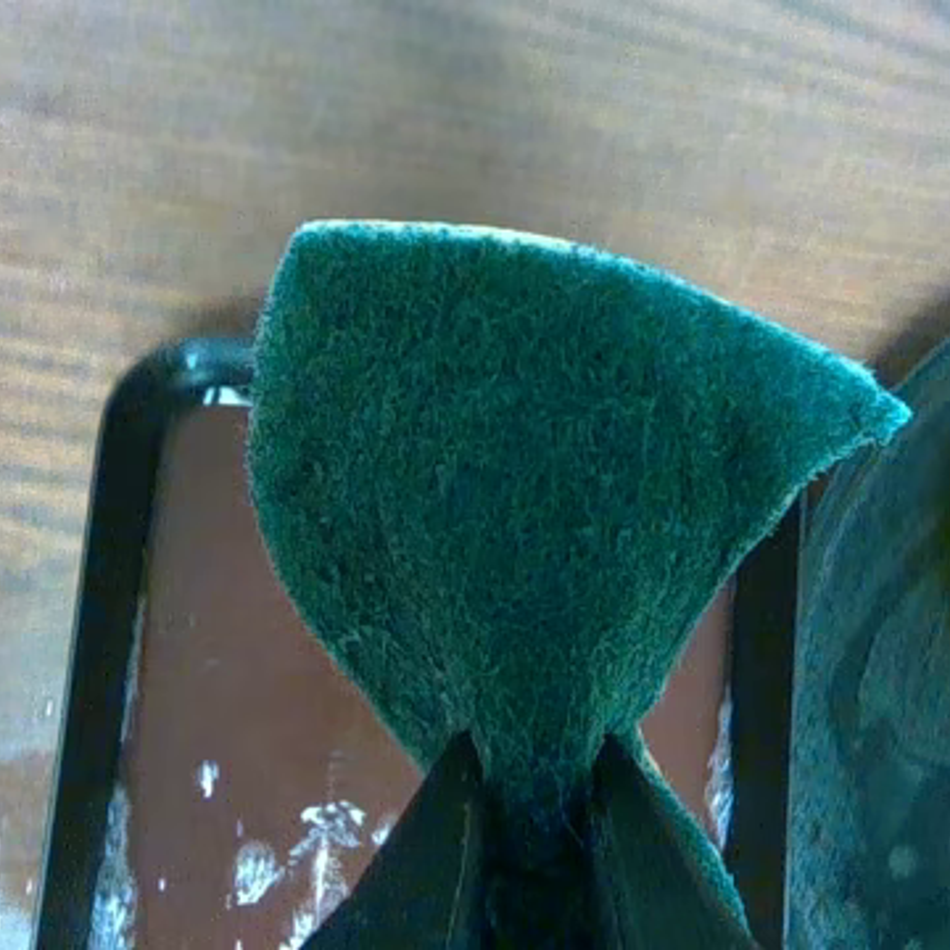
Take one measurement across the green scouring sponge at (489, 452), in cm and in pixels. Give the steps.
Physical span ≈ 5.5 cm
Edge pixels: (321, 643), (652, 270)
Apparent span = √((652 - 321)² + (643 - 270)²) = 499 px
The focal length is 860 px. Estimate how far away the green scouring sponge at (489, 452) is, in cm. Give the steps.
Distance = focal length × physical span / apparent span = 860 × 5.5 / 499 = 9.5 cm
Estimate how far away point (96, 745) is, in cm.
21.6
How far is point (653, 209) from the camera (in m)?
0.29
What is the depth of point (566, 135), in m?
0.29
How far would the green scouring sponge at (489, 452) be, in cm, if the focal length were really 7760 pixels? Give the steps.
Distance = focal length × physical span / apparent span = 7760 × 5.5 / 499 = 85.5 cm
